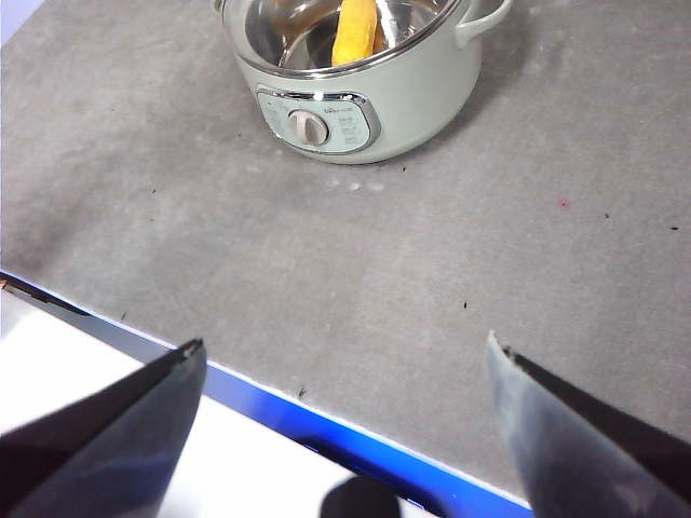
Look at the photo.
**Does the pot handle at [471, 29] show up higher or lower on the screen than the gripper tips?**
higher

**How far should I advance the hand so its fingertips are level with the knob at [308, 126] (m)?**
around 0.348 m

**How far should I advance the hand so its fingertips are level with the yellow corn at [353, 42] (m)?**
around 0.437 m

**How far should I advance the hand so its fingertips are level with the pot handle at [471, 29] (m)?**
around 0.341 m

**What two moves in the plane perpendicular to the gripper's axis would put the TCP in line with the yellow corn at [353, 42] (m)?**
right by 0.001 m, up by 0.097 m

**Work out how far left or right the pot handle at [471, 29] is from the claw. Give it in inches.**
right by 3.9 in

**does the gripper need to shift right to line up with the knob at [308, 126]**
no

